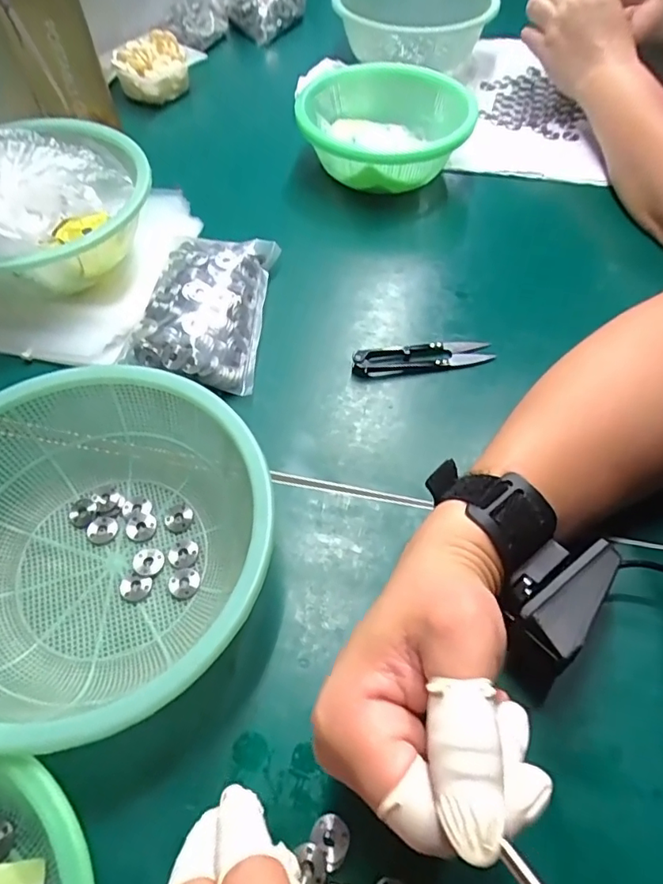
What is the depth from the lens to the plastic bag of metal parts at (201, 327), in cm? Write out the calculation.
Edge pixels: (258, 239), (226, 393)
Real span parallel to the image plane ≈ 11.8 cm
Apparent span = √((258 − 226)² + (393 − 239)²) = 157 px
Focal length ≈ 530 px
Depth = focal length × real span ÷ apparent span = 530 × 11.8 ÷ 157 = 39.8 cm
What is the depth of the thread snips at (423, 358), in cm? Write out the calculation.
Edge pixels: (352, 368), (493, 354)
Real span parallel to the image plane ≈ 10.4 cm
Apparent span = √((493 − 352)² + (368 − 354)²) = 142 px
Depth = focal length × real span ÷ apparent span = 530 × 10.4 ÷ 142 = 38.8 cm
